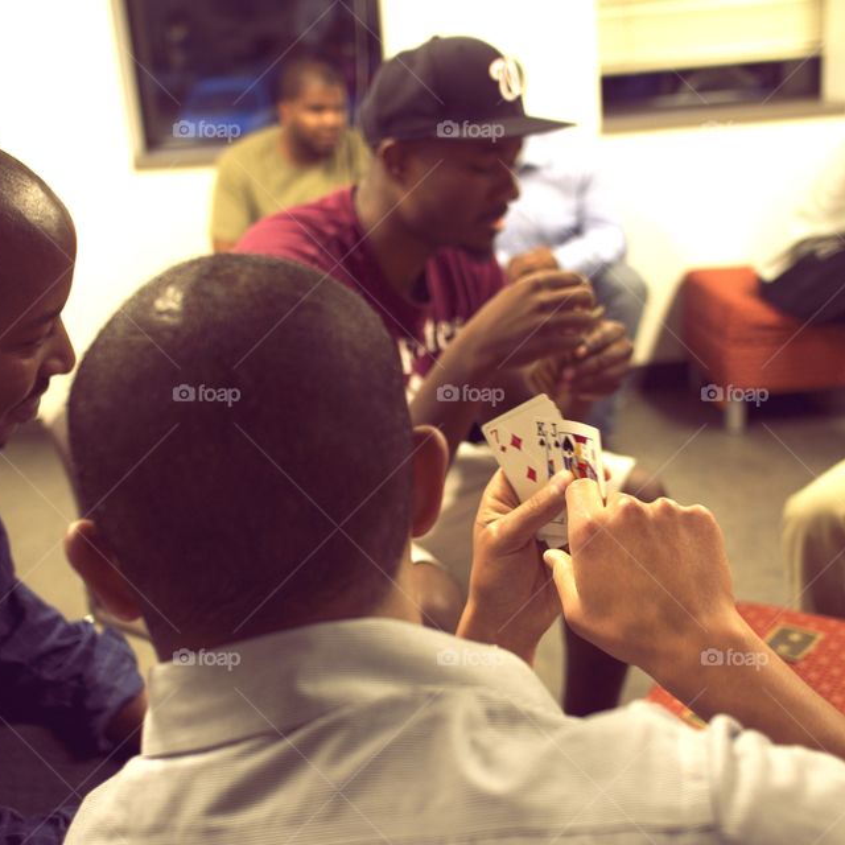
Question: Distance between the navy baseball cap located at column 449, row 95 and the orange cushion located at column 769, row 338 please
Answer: 1.43 metres

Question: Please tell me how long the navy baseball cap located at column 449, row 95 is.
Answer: 0.24 metres

